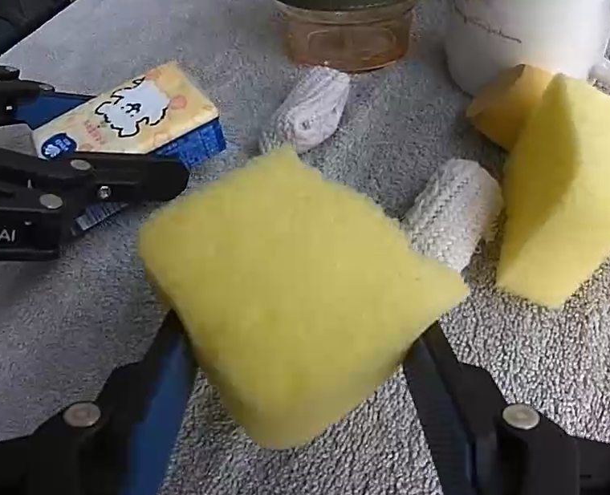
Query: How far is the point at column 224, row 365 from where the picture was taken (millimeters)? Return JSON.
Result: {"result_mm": 96}
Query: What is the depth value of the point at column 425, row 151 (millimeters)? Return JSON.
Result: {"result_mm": 208}
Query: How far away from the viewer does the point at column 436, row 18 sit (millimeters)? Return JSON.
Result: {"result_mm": 282}
